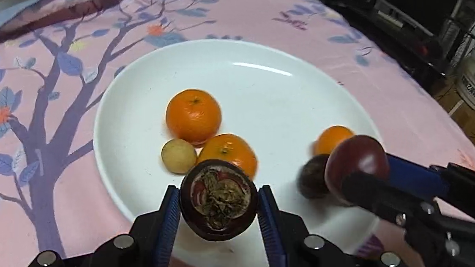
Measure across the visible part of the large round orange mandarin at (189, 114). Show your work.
Actual size ≈ 4.3 cm
Edge pixels: (167, 105), (219, 126)
Size in pixels = sqrt((219 - 167)^2 + (126 - 105)^2) = 56 px
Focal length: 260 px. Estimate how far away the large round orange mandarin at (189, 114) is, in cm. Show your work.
Depth = focal length * actual size / size in pixels = 260 * 4.3 / 56 = 20.0 cm
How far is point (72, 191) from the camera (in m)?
0.172
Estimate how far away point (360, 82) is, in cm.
33.4
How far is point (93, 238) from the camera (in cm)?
15.2
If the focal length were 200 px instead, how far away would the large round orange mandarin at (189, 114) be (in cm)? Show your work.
Depth = focal length * actual size / size in pixels = 200 * 4.3 / 56 = 15.4 cm
